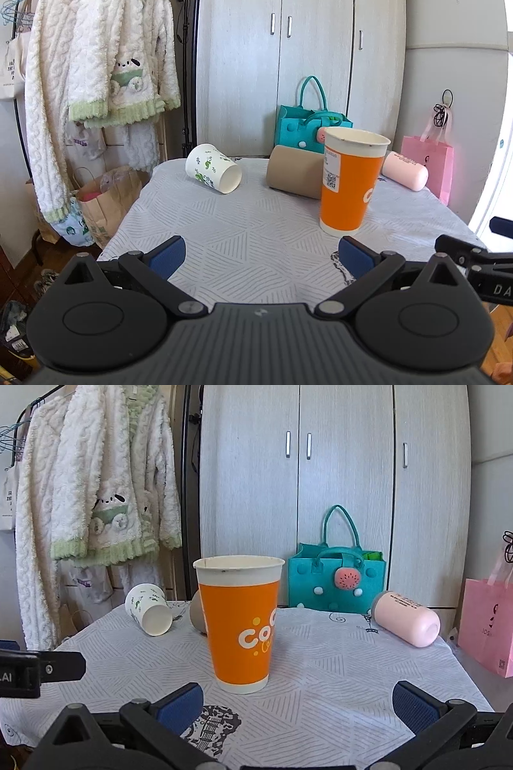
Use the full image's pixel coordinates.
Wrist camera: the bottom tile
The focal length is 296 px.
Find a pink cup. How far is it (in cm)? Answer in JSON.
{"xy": [405, 616], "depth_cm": 42.1}
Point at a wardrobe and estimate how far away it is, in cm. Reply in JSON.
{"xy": [332, 440], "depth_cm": 90.5}
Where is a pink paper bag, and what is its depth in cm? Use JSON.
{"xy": [495, 627], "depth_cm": 76.5}
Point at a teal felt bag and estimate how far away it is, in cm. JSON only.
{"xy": [332, 578], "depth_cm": 87.6}
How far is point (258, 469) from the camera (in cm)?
93.6
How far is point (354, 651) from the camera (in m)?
0.41
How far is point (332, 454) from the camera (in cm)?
92.4
